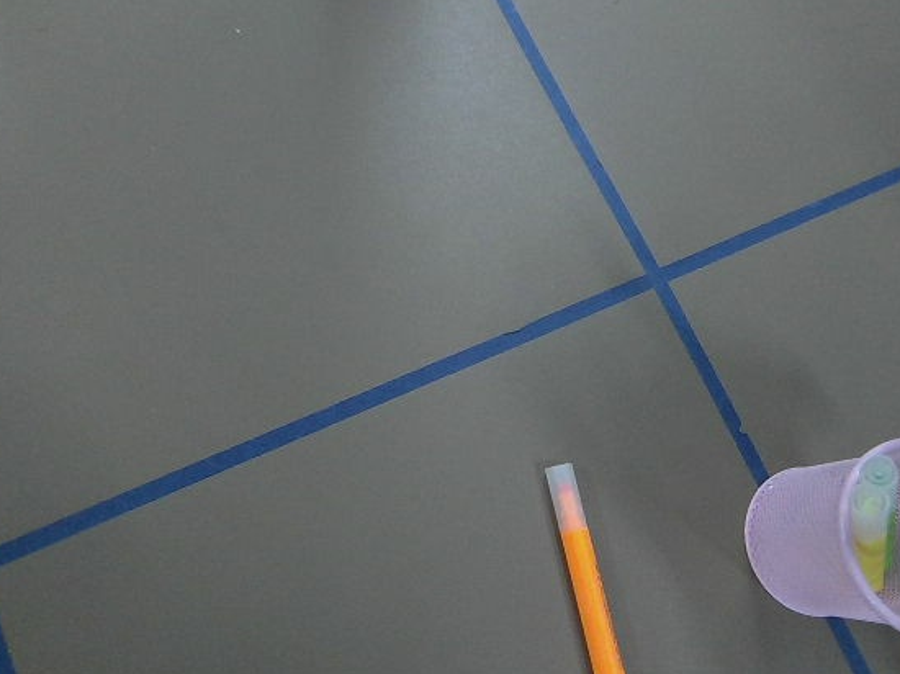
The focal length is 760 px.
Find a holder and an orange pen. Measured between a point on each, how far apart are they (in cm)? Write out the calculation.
Holder: at (815, 566), depth ≈ 36.8 cm
Orange pen: at (586, 589), depth ≈ 39.8 cm
Offset in the image plane ≈ 10.9 cm
Depth offset = 39.8 − 36.8 = 3.0 cm
Distance = √(offset in the image plane² + depth offset²) = √(10.9² + 3.0²) = 11.3 cm
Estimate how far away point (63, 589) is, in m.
0.376
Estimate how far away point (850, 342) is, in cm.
47.4
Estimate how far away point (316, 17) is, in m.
0.480
